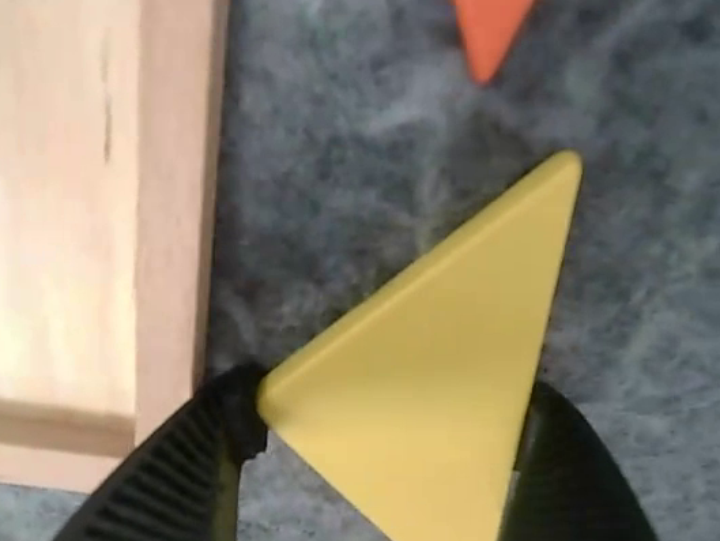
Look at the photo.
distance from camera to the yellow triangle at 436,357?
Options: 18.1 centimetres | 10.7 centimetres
10.7 centimetres
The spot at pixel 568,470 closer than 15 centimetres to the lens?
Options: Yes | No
Yes
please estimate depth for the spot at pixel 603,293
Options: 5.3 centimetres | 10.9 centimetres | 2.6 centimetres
10.9 centimetres
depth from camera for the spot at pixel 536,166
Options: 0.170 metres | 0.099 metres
0.099 metres
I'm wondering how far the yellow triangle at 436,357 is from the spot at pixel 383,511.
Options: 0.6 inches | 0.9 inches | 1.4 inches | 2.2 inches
1.4 inches
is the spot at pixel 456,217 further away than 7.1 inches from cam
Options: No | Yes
No
